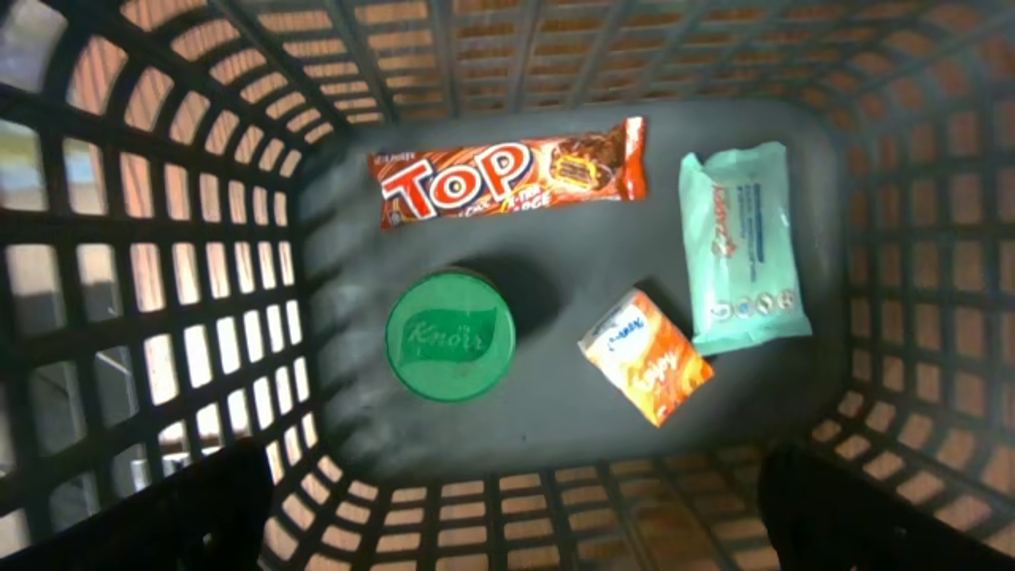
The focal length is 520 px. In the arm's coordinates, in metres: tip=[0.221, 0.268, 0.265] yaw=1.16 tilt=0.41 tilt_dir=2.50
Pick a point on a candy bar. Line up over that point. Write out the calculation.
Candy bar: at (533, 173)
Going straight down, the gripper lands at: (475, 336)
Gap right in the image ≈ 0.037 m
Gap up in the image ≈ 0.091 m
Image right, in the arm's axes = (cos(yaw), sin(yaw)) = (cos(1.16), sin(1.16)) = (0.399, 0.917)
Image up, in the arm's axes = (-sin(yaw), cos(yaw)) = (-0.917, 0.399)
Move = gap right × image right + gap up × image up = 0.037 × (0.399, 0.917) + 0.091 × (-0.917, 0.399) = (-0.069, 0.070) m
New position = tip + move = (0.221, 0.268) + (-0.069, 0.070) = (0.152, 0.338) m
Distance to move = √((-0.069)² + 0.070²) = 0.098 m
Lined up before the move (within 0.02 m)? 0.098 ≥ 0.02, so no
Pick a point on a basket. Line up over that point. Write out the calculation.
Basket: at (206, 276)
Going straight down, the gripper lands at: (475, 336)
Gap right in the image ≈ -0.122 m
Gap up in the image ≈ 0.029 m
Image right, in the arm's axes = (cos(yaw), sin(yaw)) = (cos(1.16), sin(1.16)) = (0.399, 0.917)
Image up, in the arm's axes = (-sin(yaw), cos(yaw)) = (-0.917, 0.399)
Move = gap right × image right + gap up × image up = -0.122 × (0.399, 0.917) + 0.029 × (-0.917, 0.399) = (-0.075, -0.100) m
New position = tip + move = (0.221, 0.268) + (-0.075, -0.100) = (0.146, 0.168) m
Distance to move = √((-0.075)² + (-0.100)²) = 0.125 m
Lined up before the move (within 0.02 m)? 0.125 ≥ 0.02, so no
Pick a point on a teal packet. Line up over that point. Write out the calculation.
Teal packet: at (735, 191)
Going straight down, the gripper lands at: (475, 336)
Gap right in the image ≈ 0.162 m
Gap up in the image ≈ 0.082 m
Image right, in the arm's axes = (cos(yaw), sin(yaw)) = (cos(1.16), sin(1.16)) = (0.399, 0.917)
Image up, in the arm's axes = (-sin(yaw), cos(yaw)) = (-0.917, 0.399)
Move = gap right × image right + gap up × image up = 0.162 × (0.399, 0.917) + 0.082 × (-0.917, 0.399) = (-0.011, 0.181) m
New position = tip + move = (0.221, 0.268) + (-0.011, 0.181) = (0.210, 0.449) m
Distance to move = √((-0.011)² + 0.181²) = 0.181 m
Lined up before the move (within 0.02 m)? 0.181 ≥ 0.02, so no
